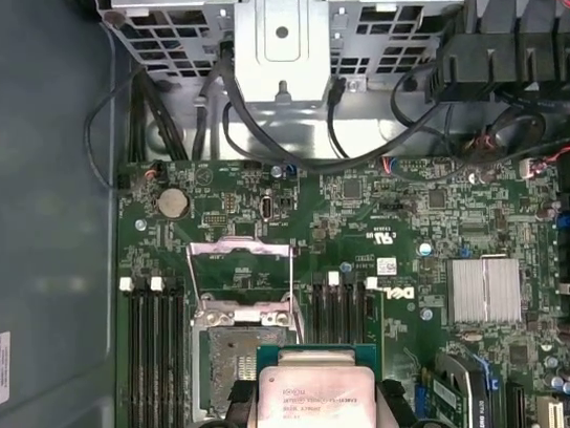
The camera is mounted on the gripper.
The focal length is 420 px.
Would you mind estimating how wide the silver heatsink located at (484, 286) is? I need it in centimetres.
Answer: I'd estimate 4.7 centimetres.
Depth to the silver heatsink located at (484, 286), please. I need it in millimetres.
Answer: That's 272 millimetres.
